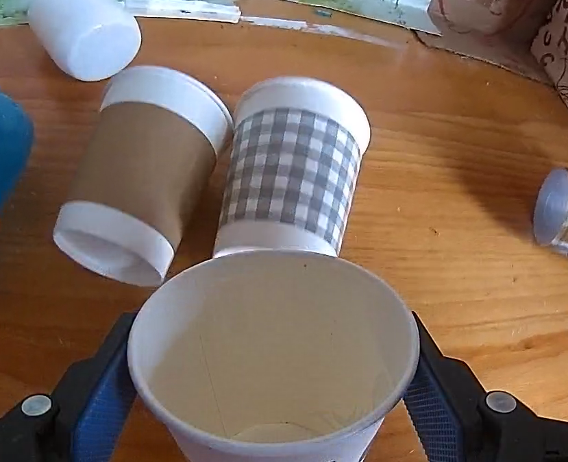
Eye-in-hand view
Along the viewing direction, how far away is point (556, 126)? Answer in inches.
approximately 14.1 inches
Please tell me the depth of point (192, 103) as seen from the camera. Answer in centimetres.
approximately 17.7 centimetres
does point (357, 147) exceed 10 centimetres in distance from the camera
yes
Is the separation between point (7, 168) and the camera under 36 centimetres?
yes
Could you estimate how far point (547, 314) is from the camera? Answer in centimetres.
approximately 22.8 centimetres
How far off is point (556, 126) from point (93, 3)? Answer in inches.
approximately 17.1 inches
